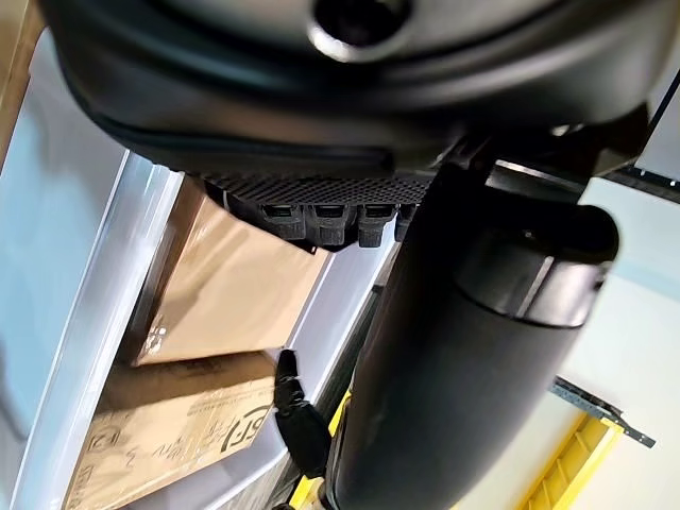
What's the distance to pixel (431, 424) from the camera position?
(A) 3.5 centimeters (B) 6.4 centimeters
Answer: (B)
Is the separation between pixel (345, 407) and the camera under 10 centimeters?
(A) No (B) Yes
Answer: (B)
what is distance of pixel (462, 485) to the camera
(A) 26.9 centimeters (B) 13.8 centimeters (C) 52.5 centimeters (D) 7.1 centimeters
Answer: (D)
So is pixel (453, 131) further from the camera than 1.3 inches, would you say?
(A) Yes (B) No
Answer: (A)
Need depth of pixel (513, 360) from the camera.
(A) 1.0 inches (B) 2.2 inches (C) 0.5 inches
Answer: (B)
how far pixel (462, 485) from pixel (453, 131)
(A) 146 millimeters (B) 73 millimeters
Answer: (B)
